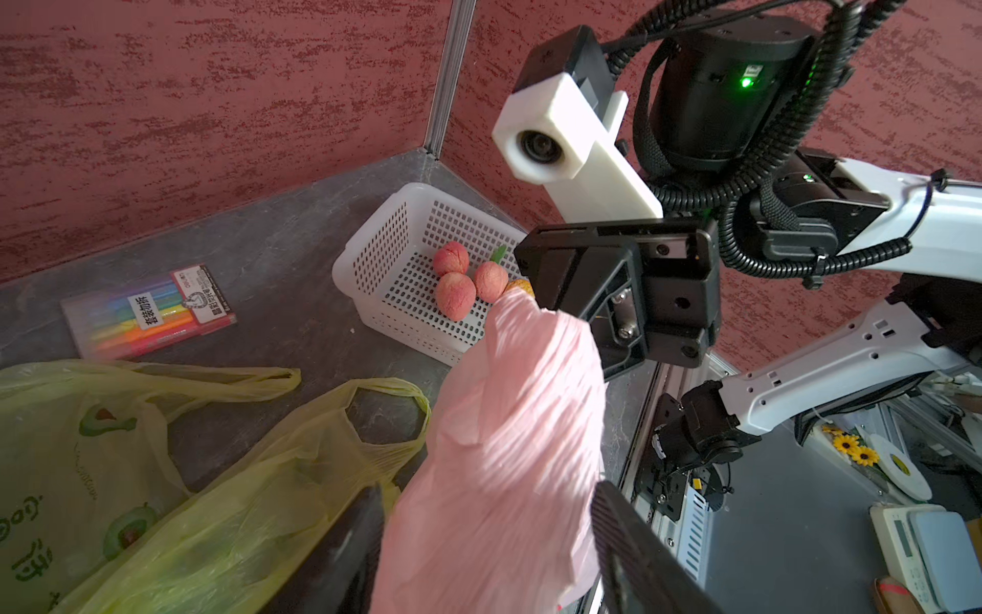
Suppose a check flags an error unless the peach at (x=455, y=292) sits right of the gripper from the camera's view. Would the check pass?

No

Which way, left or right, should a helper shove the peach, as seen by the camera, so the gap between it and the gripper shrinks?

Right

